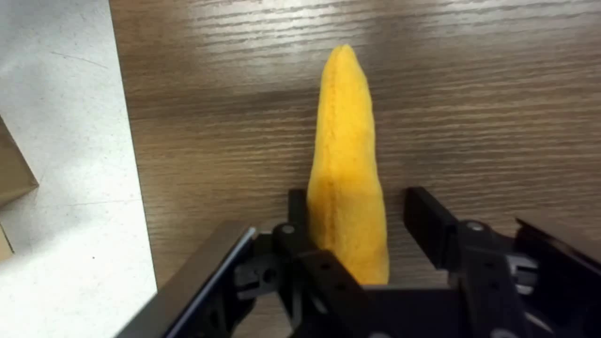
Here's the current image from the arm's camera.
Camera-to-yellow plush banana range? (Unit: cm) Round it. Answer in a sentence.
It's about 14 centimetres away.
